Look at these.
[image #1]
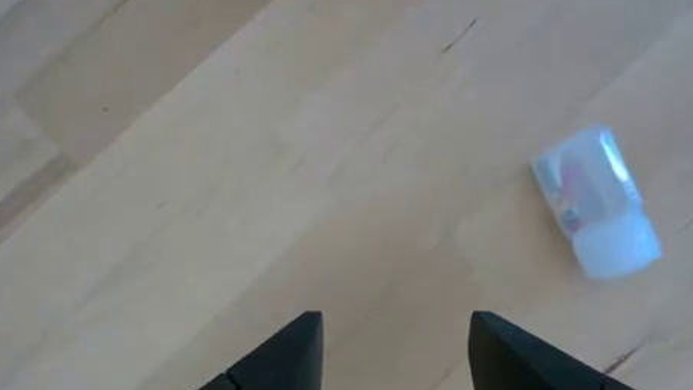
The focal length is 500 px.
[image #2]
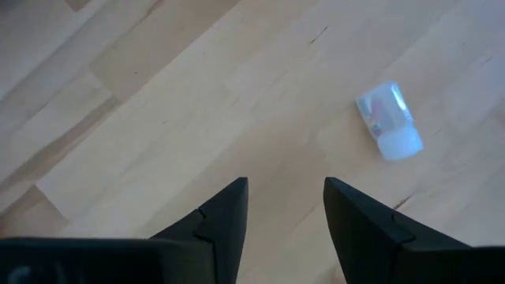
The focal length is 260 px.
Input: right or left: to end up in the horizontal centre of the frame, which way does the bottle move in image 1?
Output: left
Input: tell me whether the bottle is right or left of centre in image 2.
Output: right
